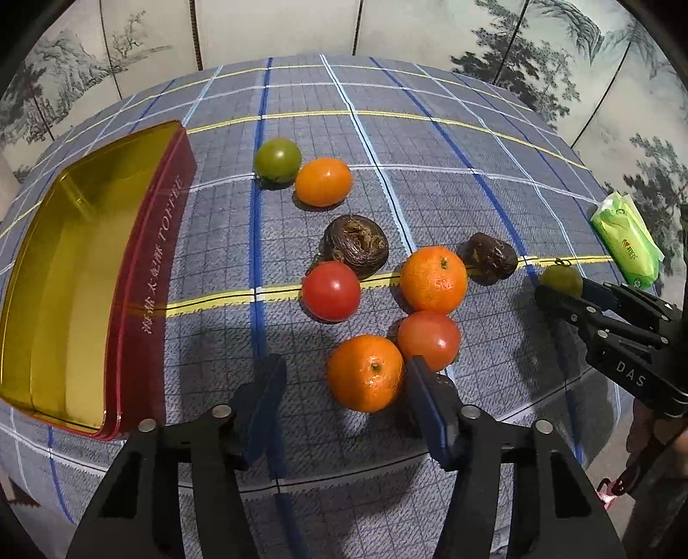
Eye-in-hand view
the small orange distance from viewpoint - 6 in.
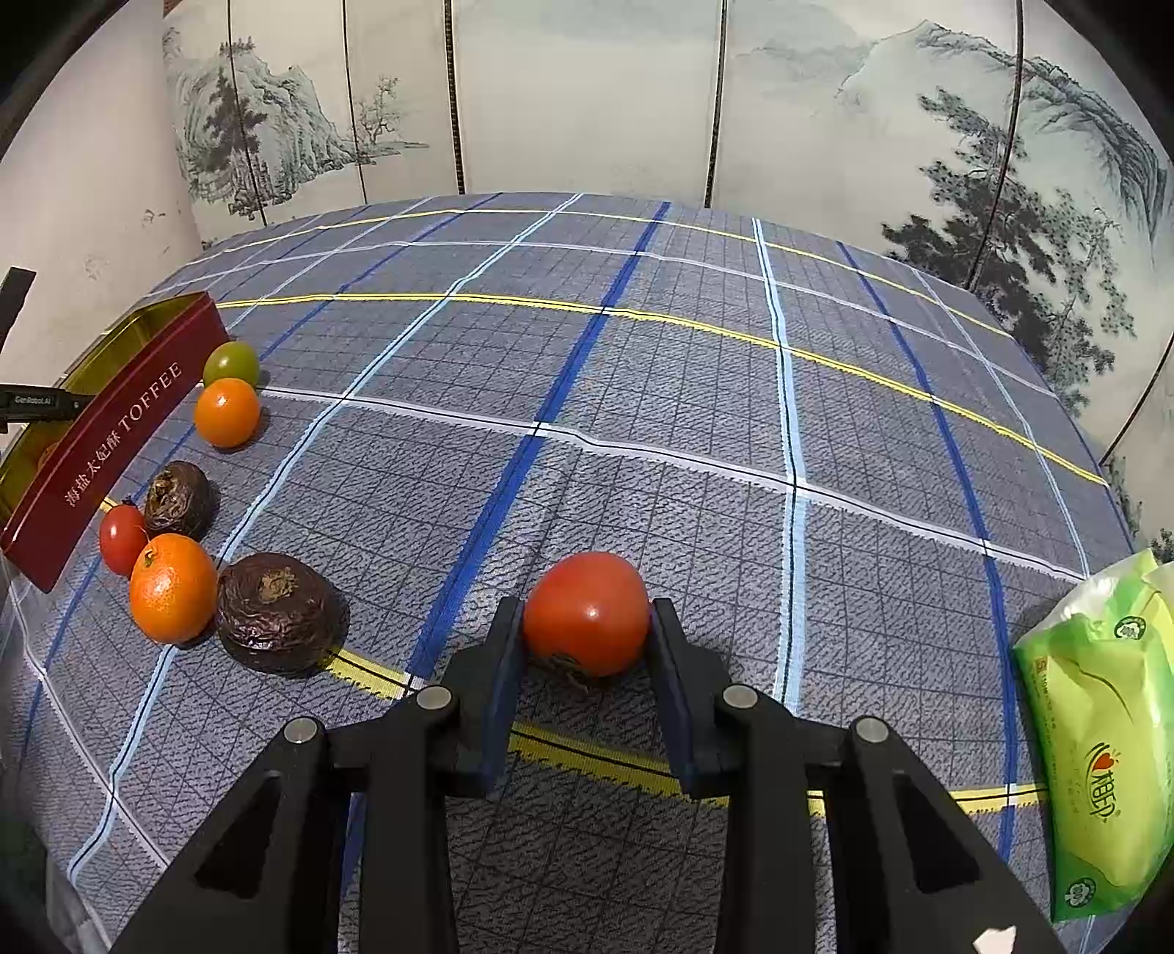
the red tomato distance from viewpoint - 4 in.
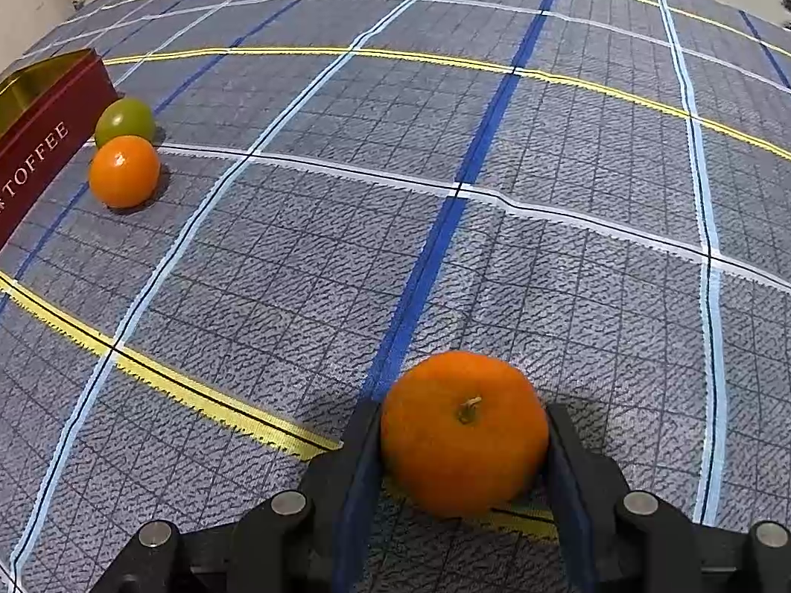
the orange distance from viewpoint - 4 in.
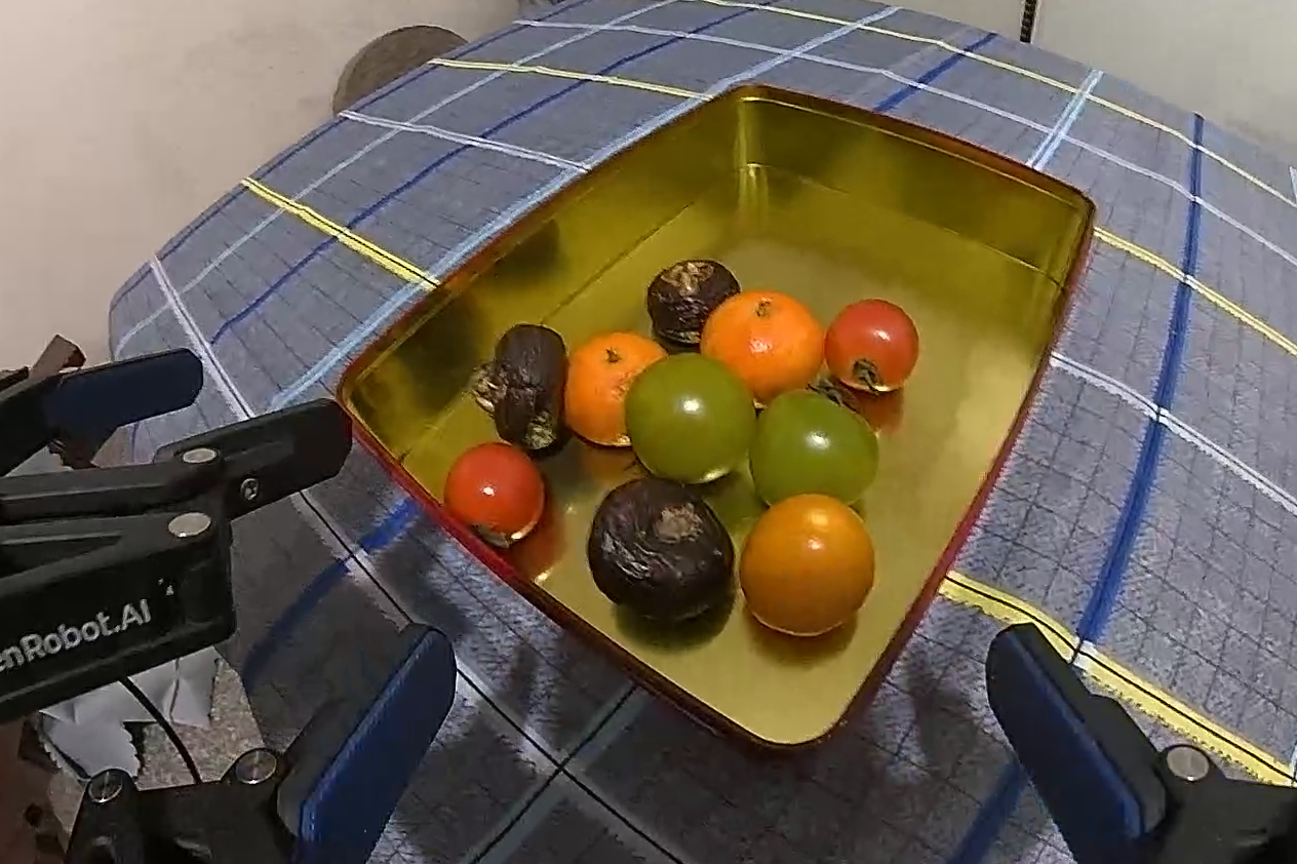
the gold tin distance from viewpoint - 10 in.
